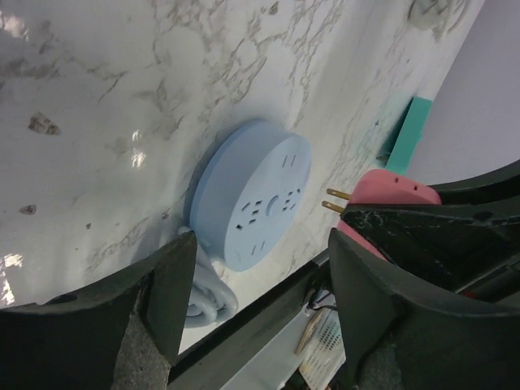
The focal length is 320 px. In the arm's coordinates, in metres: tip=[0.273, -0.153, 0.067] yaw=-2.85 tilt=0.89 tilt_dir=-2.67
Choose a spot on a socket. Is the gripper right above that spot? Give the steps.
Socket: pixel (253, 196)
Spot straight below the gripper: (178, 183)
Offset right in the image: about 0.027 m
Offset up in the image: about -0.011 m
Image right, in the arm's axes = (cos(yaw), sin(yaw)) = (cos(-2.85), sin(-2.85)) = (-0.958, -0.287)
Image up, in the arm's axes = (-sin(yaw), cos(yaw)) = (0.287, -0.958)
Move = offset right * image right + offset up * image up = 0.027 * (-0.958, -0.287) + (-0.011) * (0.287, -0.958) = (-0.029, 0.003) m
New position = tip + move = (0.273, -0.153) + (-0.029, 0.003) = (0.244, -0.150) m
Distance to move = sqrt((-0.029)^2 + 0.003^2) = 0.029 m
Lined up (within 0.02 m)? 0.029 >= 0.02, so no
